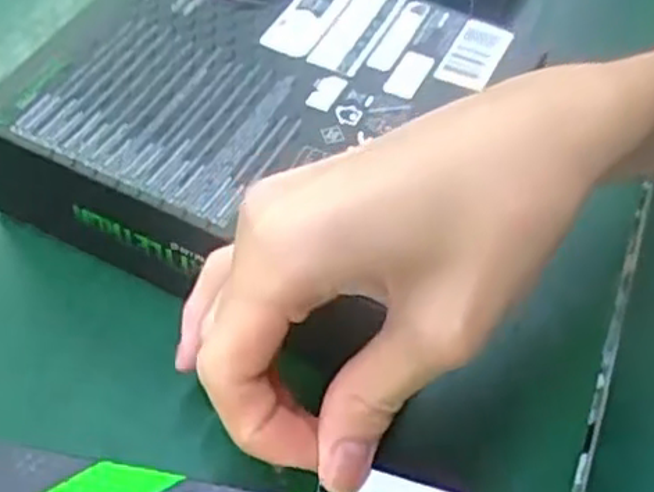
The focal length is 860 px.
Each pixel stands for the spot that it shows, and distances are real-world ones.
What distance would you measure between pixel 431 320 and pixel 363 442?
43 mm

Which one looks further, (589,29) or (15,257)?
(589,29)

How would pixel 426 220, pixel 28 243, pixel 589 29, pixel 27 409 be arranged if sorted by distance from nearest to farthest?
1. pixel 426 220
2. pixel 27 409
3. pixel 28 243
4. pixel 589 29

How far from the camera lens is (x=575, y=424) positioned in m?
0.34

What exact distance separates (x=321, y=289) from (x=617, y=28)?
1.351 ft

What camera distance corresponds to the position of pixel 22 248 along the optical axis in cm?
34.7

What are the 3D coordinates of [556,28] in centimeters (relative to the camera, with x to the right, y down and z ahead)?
(13.1, -12.4, 50.4)

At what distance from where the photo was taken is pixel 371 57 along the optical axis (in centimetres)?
35.6

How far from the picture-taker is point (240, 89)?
0.34 metres

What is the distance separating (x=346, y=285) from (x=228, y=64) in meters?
0.15

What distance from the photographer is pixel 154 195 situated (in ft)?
0.98

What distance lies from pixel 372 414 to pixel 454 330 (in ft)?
0.11

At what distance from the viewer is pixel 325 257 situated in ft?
0.70

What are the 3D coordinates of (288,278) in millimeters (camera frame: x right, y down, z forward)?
(-10, 8, 213)

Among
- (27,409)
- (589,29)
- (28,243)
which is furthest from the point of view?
(589,29)

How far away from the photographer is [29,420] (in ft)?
1.03

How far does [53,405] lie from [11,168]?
9.0cm

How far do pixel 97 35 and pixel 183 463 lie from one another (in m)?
0.17

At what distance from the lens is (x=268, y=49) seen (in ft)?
1.14

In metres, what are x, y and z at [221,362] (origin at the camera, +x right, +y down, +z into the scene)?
(-0.028, 0.031, 0.225)

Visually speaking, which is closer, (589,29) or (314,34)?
(314,34)

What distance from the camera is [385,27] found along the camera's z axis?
0.37 meters

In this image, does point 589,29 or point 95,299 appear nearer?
point 95,299
